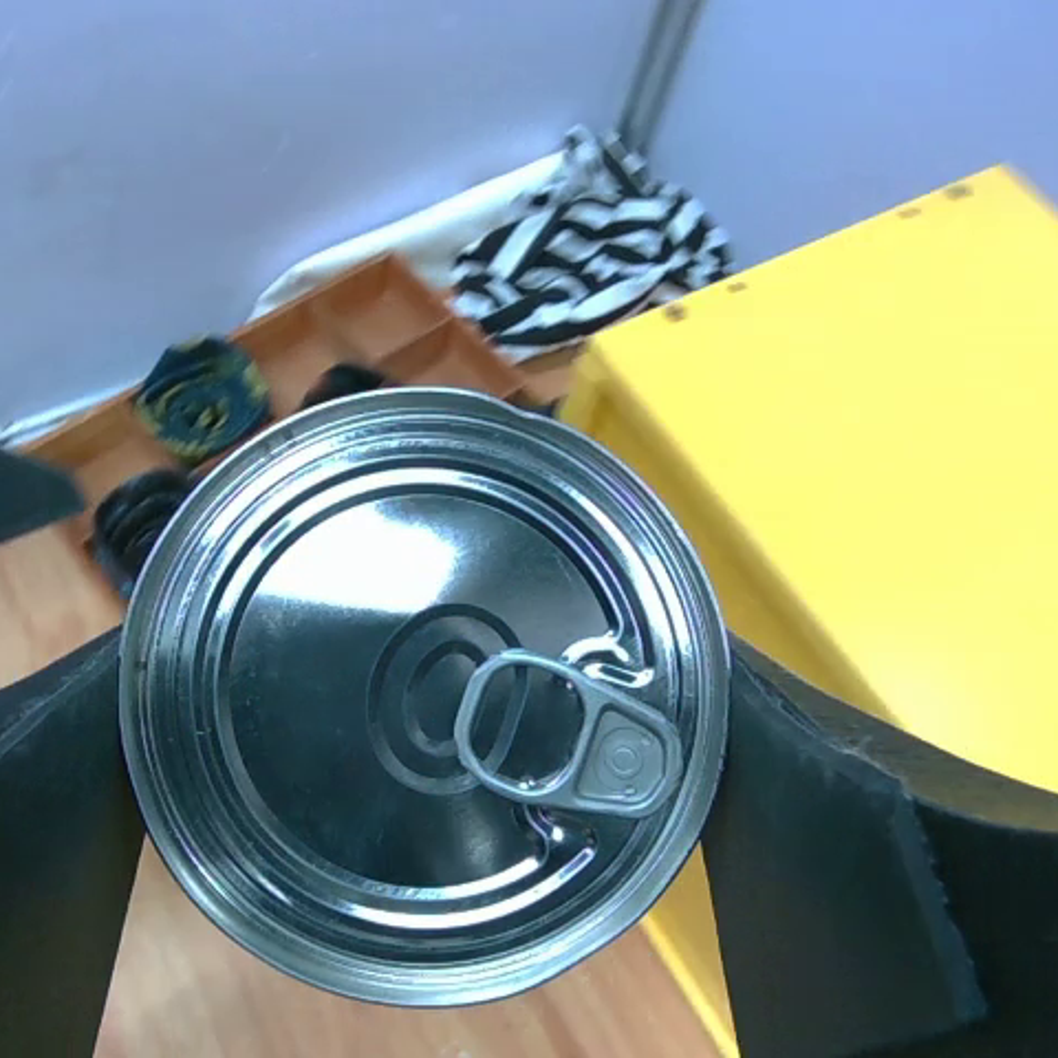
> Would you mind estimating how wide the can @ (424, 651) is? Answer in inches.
3.2 in
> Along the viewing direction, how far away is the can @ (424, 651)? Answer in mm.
Maybe 118 mm.
